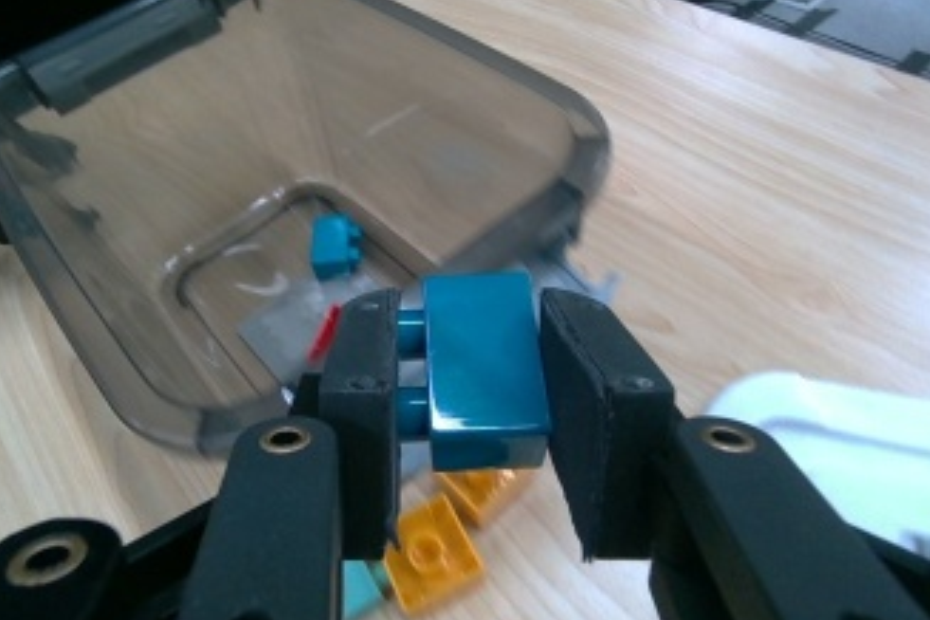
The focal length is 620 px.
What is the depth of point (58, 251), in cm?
18.7
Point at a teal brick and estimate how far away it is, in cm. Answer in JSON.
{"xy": [482, 371], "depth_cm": 9.5}
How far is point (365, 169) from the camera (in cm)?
34.1
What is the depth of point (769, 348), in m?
0.28
